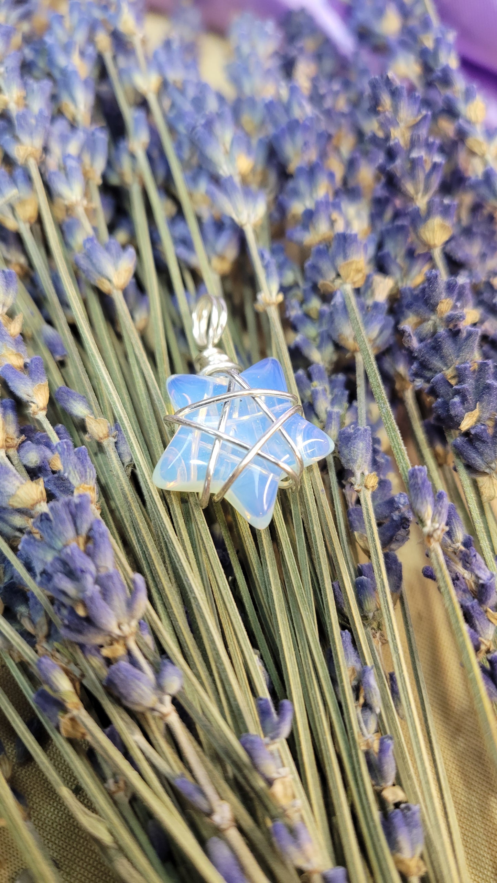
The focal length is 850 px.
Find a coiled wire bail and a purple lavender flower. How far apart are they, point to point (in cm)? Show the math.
Coiled wire bail: pixel (211, 335), depth ≈ 11.1 cm
Purple lavender flower: pixel (106, 264), depth ≈ 10.9 cm
Gap in the image plane ≈ 1.6 cm
Depth gap = 11.1 - 10.9 = 0.2 cm
Total distance = sqrt(gap in the image plane^2 + depth gap^2) = sqrt(1.6^2 + 0.2^2) = 1.6 cm
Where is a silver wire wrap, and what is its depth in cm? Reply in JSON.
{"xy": [236, 389], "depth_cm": 10.4}
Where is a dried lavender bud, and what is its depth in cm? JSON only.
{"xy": [382, 763], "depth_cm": 8.4}
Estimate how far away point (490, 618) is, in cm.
9.4
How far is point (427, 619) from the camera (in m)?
0.114
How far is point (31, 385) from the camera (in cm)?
9.7
